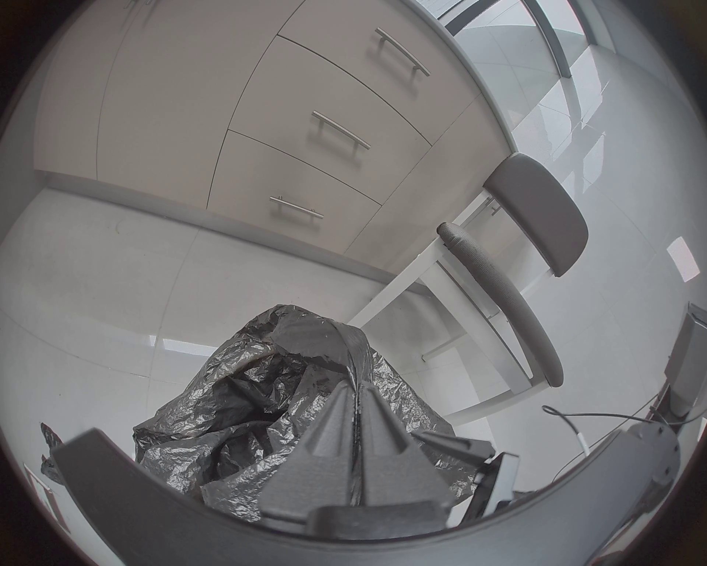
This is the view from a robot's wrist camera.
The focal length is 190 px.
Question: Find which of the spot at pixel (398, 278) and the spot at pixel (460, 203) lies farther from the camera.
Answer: the spot at pixel (460, 203)

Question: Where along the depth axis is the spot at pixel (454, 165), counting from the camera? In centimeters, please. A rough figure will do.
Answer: about 48cm

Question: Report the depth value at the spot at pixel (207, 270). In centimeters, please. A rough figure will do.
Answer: about 44cm

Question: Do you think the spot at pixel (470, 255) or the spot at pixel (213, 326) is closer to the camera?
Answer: the spot at pixel (470, 255)

